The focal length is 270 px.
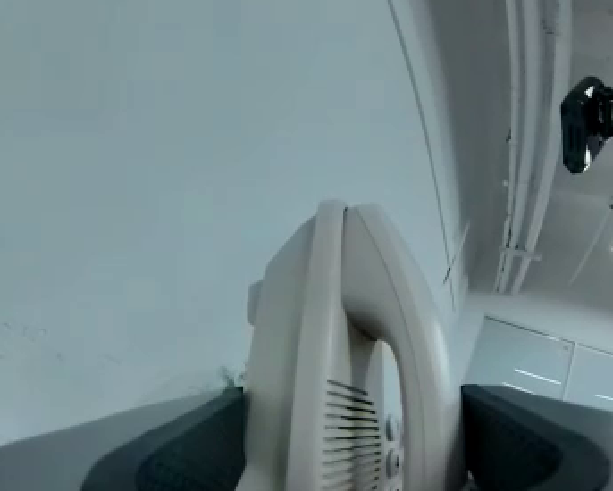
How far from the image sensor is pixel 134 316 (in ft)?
1.352

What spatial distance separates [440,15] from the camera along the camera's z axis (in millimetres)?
1006

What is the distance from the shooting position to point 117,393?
39.5 centimetres

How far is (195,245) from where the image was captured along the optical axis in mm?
473

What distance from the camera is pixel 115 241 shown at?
375mm

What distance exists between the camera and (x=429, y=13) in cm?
92.8

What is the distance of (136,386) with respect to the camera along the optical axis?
1.382ft

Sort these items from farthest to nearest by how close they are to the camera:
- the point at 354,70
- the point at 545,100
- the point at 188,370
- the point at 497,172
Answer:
1. the point at 497,172
2. the point at 545,100
3. the point at 354,70
4. the point at 188,370

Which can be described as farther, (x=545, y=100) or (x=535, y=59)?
(x=545, y=100)

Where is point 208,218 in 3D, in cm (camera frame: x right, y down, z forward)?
(-17.6, -4.8, 48.1)

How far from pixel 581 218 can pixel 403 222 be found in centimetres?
239.6

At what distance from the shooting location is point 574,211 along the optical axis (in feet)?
6.095

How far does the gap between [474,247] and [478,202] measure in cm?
58.9

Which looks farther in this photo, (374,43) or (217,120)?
(374,43)

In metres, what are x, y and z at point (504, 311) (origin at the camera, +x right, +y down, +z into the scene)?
(2.227, 0.757, 2.511)

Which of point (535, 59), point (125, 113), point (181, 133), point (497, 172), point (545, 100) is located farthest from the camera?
point (497, 172)

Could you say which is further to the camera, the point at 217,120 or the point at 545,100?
the point at 545,100

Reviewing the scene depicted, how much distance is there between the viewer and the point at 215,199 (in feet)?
1.588

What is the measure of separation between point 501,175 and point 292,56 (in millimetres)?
2434

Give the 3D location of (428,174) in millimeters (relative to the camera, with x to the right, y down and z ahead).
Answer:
(583, -356, 1210)

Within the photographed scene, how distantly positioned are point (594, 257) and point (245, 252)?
11.671 feet

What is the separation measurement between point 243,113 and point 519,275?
118.35 inches

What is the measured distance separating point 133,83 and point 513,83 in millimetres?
1654
